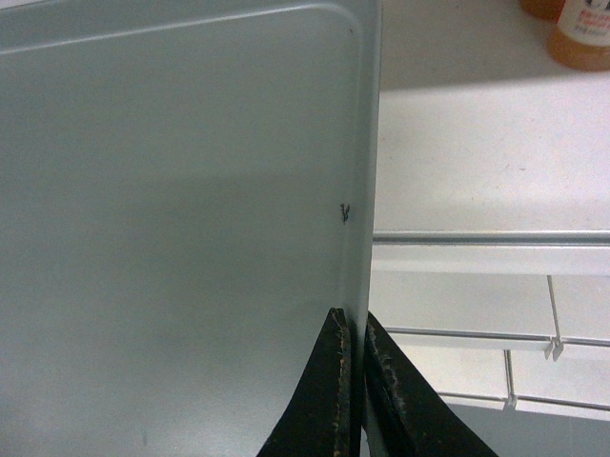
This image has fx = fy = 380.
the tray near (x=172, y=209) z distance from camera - 0.136m
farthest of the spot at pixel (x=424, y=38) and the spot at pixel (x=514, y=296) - The spot at pixel (x=514, y=296)
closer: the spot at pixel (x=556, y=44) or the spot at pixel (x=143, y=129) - The spot at pixel (x=143, y=129)
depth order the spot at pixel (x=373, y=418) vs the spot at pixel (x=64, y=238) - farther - The spot at pixel (x=64, y=238)
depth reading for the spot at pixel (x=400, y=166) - 0.280m
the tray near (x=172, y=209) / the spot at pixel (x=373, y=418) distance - 0.096m
